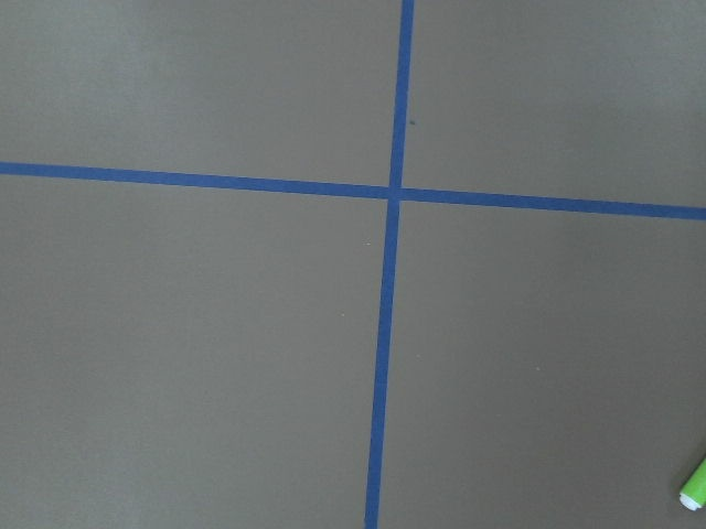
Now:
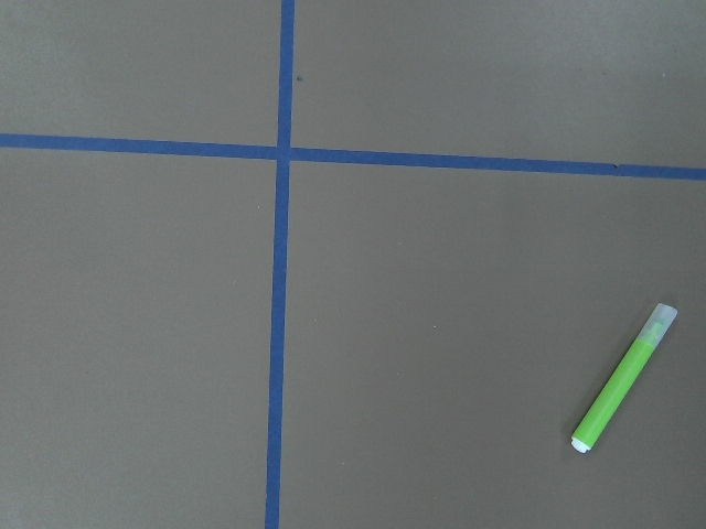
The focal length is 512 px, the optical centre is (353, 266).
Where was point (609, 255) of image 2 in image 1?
out of view
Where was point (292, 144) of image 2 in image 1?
[403, 185]
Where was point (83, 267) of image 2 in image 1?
[207, 294]
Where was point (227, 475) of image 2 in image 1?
[329, 501]
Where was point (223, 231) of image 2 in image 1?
[335, 266]
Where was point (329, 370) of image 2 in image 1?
[430, 406]
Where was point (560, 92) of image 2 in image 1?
[676, 136]
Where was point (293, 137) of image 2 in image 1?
[405, 178]
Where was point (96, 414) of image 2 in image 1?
[211, 433]
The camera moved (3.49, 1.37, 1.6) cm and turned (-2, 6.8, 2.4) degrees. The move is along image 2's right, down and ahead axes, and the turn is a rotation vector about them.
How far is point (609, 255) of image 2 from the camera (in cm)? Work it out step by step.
Same point in image 1: out of view, so can't triangulate
Depth: about 41.1 cm
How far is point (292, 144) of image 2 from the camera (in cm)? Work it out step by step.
Same point in image 1: (403, 185)
Lens distortion: small
With the camera's turn undone = (403, 185) rotated by (2, -6.8, -2.4) degrees = (338, 166)
Parallax in x = 338 - 292 = 46 px
Pixels from centre = 338 - 353 = -15 px
Depth = (focal length * move right - pixels from centre * move ahead) / parallax = (512 * 3.49 - (-15) * 1.6) / 46 = (1786.88 - (-24)) / 46 = 1810.88 / 46 = 39.4 cm
